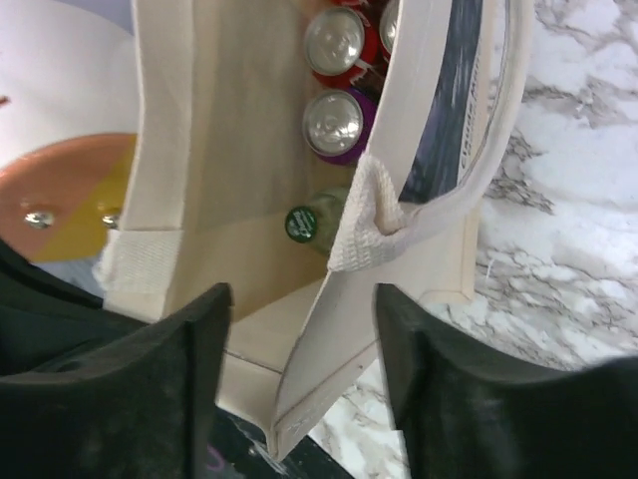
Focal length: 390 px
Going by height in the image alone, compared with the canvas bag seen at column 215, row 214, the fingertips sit lower.
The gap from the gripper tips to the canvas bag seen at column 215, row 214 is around 0.11 meters.
